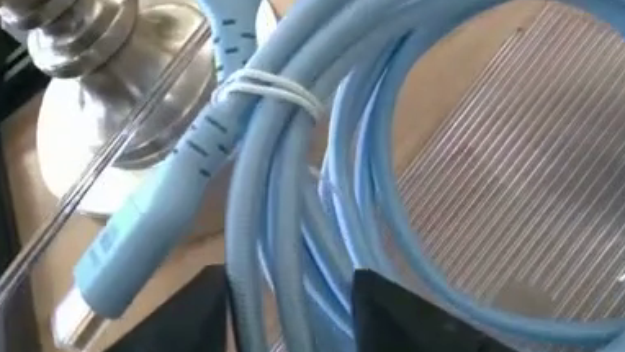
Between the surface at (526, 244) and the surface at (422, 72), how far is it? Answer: 8.0 cm
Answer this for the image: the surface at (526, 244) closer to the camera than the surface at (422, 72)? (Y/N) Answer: Y
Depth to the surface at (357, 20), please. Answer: 10.9 cm
